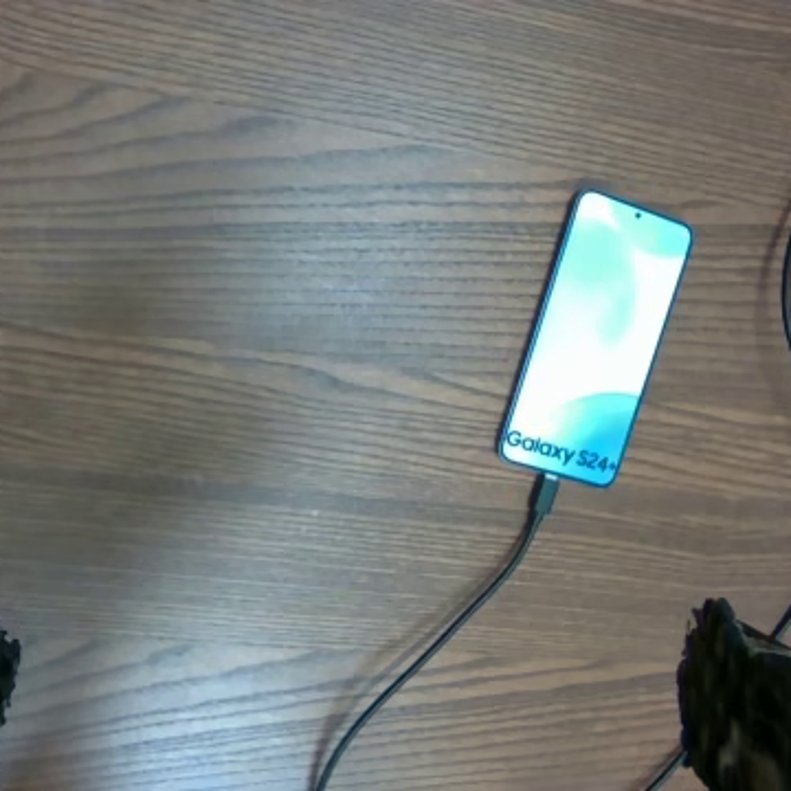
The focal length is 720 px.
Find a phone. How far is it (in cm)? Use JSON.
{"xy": [625, 244], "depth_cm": 39.8}
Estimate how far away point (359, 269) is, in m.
0.38
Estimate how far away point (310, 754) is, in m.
0.41
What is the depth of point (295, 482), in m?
0.39
